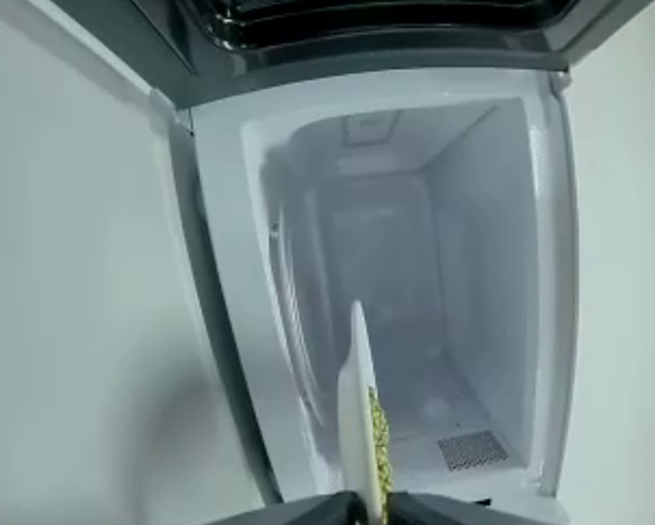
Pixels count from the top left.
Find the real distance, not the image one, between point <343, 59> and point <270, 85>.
about 42 mm

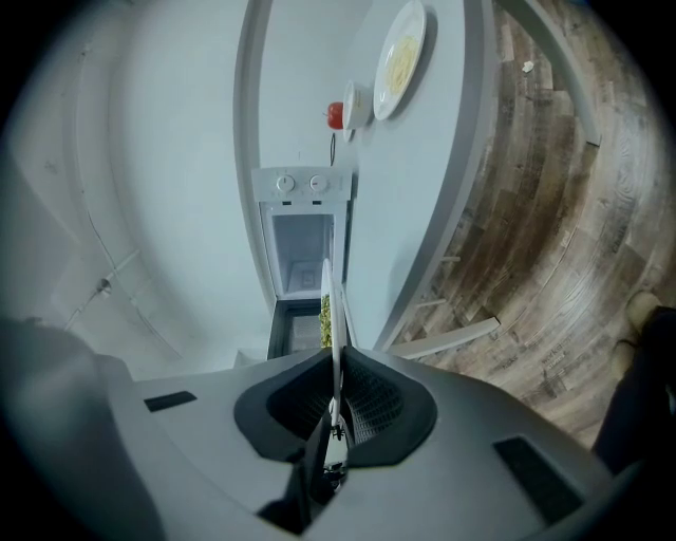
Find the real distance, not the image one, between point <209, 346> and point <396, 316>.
about 2921 mm

